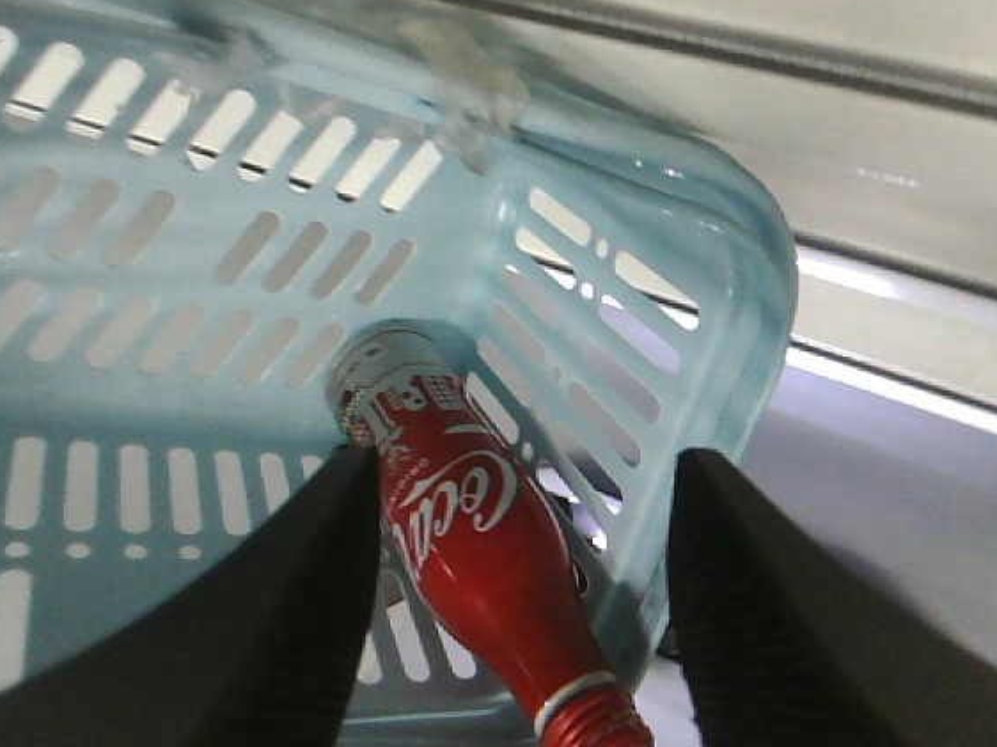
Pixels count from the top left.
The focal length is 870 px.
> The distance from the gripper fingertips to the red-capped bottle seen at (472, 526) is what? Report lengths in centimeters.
14.8 cm.
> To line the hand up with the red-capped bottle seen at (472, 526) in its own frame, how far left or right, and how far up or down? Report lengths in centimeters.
Left by 1.5 cm, down by 8.9 cm.
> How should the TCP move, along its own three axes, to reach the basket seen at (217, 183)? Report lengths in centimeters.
Left by 10.0 cm, up by 0.0 cm, forward by 18.2 cm.
